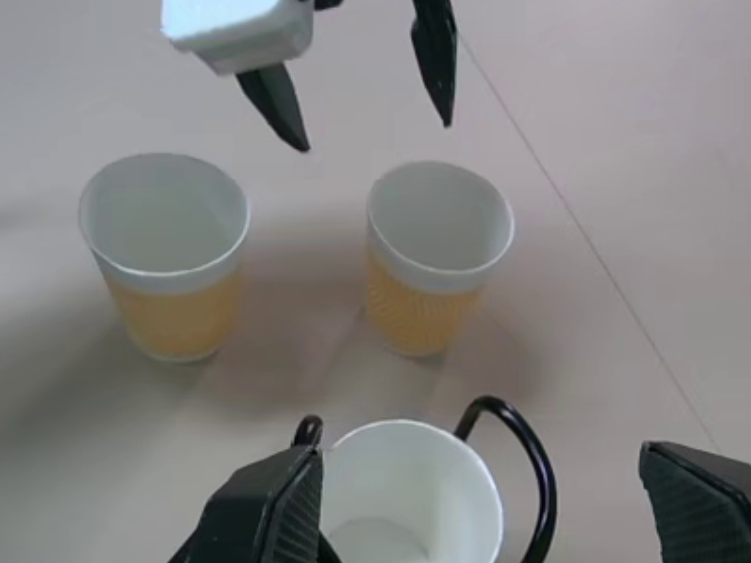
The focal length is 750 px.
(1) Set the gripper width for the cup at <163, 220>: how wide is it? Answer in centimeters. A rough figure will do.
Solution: 6
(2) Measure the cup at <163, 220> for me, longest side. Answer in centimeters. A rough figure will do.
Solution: 10
